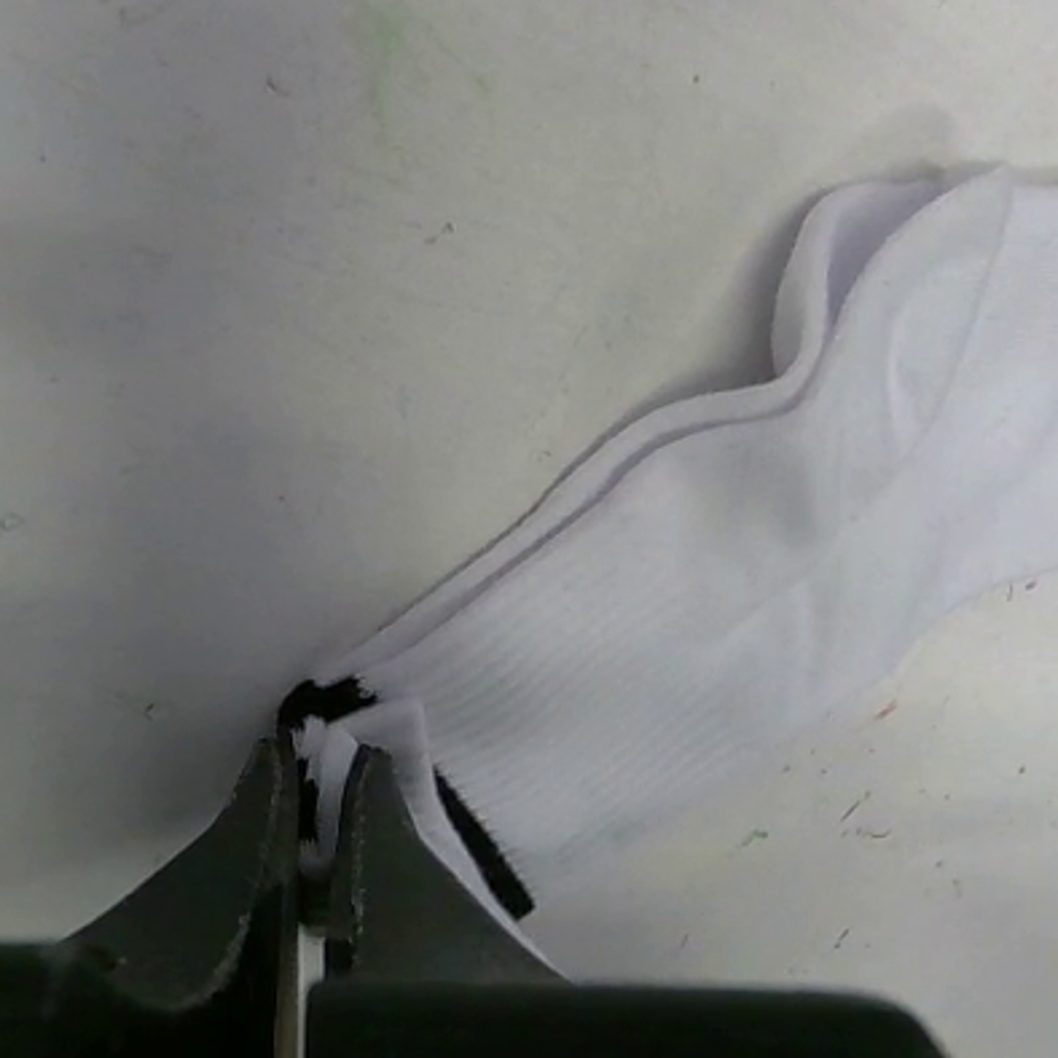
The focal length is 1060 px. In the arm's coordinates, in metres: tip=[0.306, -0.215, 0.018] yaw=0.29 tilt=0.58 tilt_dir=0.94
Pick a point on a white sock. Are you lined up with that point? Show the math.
White sock: pixel (1000, 401)
Spot straight below the gripper: (308, 733)
Error right in the picture ≈ 0.129 m
Error up in the picture ≈ 0.034 m
Picture right, in the arm's axes = (cos(yaw), sin(yaw)) = (cos(0.29), sin(0.29)) = (0.958, 0.286)
Picture up, in the arm's axes = (-sin(yaw), cos(yaw)) = (-0.286, 0.958)
Move = error right × picture right + error up × picture up = 0.129 × (0.958, 0.286) + 0.034 × (-0.286, 0.958) = (0.114, 0.069) m
New position = tip + move = (0.306, -0.215) + (0.114, 0.069) = (0.420, -0.146) m
Length of the move = √(0.114² + 0.069²) = 0.133 m
Lined up (within 0.02 m)? 0.133 ≥ 0.02, so no
